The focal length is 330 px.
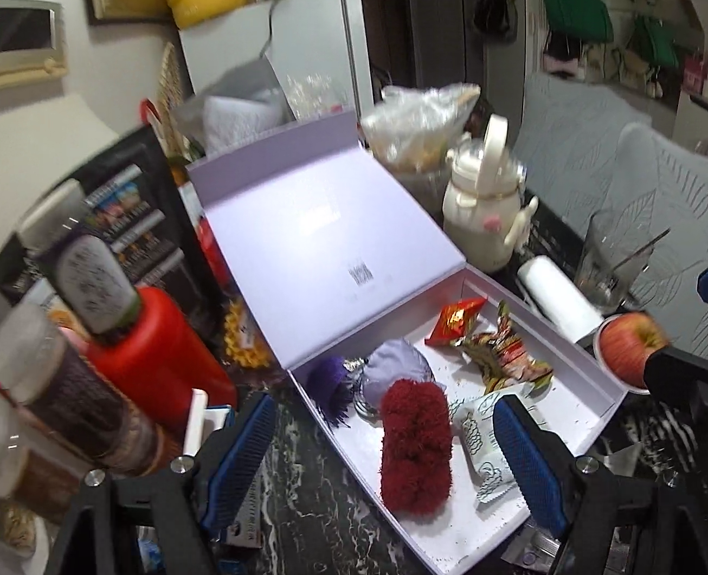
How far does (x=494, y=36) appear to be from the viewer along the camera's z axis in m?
1.525

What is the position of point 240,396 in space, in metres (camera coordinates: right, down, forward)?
(-0.125, 0.116, 0.333)

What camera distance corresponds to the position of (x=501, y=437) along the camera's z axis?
10.0cm

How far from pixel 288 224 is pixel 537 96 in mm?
838

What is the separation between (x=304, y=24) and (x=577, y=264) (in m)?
0.868

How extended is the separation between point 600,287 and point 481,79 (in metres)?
2.716

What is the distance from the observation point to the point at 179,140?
49.1 centimetres

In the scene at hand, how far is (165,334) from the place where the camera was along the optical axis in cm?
22.9

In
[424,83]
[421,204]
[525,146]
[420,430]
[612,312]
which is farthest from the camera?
[424,83]

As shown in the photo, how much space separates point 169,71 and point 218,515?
0.649 meters

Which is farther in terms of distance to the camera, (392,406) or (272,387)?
(272,387)

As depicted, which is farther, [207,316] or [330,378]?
[207,316]

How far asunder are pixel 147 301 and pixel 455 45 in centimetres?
328.1

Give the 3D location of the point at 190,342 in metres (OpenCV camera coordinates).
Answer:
(-0.142, 0.045, 0.261)

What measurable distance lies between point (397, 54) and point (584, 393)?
12.721 ft

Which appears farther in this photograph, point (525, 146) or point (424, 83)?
point (424, 83)

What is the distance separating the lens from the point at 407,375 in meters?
0.271

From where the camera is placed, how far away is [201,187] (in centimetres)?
34.4

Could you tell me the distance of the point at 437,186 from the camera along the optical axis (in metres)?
0.467

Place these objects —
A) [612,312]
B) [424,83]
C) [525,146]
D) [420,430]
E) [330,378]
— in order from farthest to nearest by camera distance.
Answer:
1. [424,83]
2. [525,146]
3. [612,312]
4. [330,378]
5. [420,430]

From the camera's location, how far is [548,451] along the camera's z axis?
0.238ft

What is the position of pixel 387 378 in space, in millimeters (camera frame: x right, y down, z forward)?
(28, 77, 275)

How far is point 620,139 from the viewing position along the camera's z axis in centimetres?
37.6
